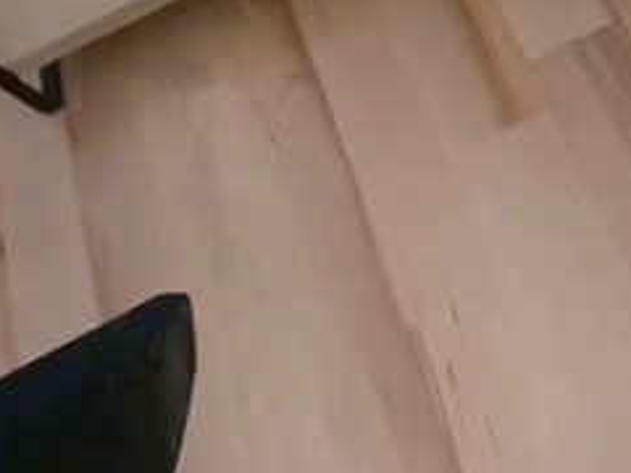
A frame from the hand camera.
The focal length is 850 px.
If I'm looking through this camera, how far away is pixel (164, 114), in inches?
17.6
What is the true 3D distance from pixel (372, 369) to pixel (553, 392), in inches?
3.0
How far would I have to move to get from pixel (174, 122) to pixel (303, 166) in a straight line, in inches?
3.2
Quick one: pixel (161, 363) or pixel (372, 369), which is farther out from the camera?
pixel (372, 369)
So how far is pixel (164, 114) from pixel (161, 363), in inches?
14.3
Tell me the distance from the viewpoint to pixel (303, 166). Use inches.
15.9
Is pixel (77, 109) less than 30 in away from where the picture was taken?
Yep
